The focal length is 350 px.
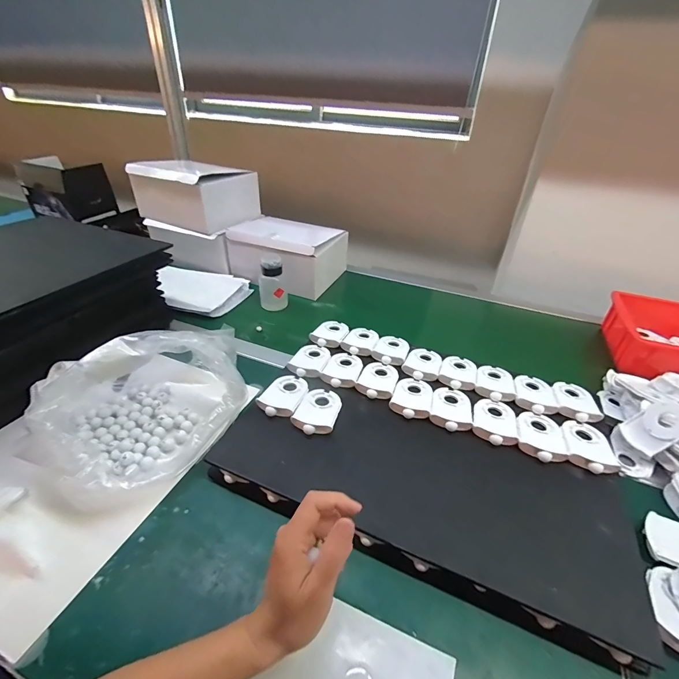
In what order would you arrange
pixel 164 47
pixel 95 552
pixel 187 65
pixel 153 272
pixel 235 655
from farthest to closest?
pixel 187 65 → pixel 164 47 → pixel 153 272 → pixel 95 552 → pixel 235 655

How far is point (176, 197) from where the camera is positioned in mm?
861

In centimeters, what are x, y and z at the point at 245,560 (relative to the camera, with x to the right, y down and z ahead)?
(-10.2, 23.8, 38.1)

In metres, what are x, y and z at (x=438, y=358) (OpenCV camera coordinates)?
(0.177, 0.034, 0.631)

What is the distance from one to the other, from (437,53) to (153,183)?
120.3 cm

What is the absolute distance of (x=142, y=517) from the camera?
0.405 meters

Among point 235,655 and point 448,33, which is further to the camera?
point 448,33

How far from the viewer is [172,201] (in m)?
0.880

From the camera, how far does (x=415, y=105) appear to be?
4.968 feet

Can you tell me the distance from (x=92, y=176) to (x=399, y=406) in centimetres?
123.4

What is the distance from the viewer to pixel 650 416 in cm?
50.6

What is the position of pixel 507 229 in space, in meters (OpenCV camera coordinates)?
(0.740, -0.484, 1.552)

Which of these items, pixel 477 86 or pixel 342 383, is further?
pixel 477 86

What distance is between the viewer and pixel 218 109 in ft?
6.188

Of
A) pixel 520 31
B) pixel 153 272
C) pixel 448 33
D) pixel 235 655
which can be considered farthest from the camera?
pixel 448 33

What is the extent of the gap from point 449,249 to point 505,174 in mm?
407

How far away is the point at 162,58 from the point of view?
86.5cm

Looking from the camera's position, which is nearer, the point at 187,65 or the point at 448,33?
the point at 448,33

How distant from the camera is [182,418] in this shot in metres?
0.521

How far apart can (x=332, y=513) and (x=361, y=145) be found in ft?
5.899

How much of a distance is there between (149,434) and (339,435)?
26.6 cm

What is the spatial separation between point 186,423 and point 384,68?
165.8 centimetres

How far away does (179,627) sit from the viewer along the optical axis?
326mm
